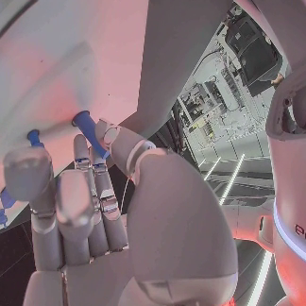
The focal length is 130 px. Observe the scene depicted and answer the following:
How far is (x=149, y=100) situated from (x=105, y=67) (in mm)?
152

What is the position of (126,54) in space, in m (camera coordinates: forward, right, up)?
(0.102, -0.021, 0.072)

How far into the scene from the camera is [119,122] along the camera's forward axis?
222 mm

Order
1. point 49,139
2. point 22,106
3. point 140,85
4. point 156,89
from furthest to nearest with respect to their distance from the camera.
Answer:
point 156,89 > point 140,85 > point 49,139 > point 22,106

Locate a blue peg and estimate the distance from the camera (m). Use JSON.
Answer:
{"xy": [87, 129], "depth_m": 0.113}

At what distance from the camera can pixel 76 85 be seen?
0.09 m

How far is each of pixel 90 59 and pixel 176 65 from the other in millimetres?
150

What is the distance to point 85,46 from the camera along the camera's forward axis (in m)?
0.07

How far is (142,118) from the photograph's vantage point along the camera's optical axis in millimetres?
312

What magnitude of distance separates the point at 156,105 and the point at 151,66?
0.485 ft

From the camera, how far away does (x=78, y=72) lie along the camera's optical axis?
0.256 ft

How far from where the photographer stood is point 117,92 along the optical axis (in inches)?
5.62

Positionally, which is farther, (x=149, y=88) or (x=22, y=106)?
(x=149, y=88)

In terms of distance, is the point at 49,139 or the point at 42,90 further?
the point at 49,139

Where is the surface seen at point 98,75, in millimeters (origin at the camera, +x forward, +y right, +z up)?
(97, -44, 56)

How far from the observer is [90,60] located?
79mm

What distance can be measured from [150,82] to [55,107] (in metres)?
0.14

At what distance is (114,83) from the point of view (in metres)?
0.12
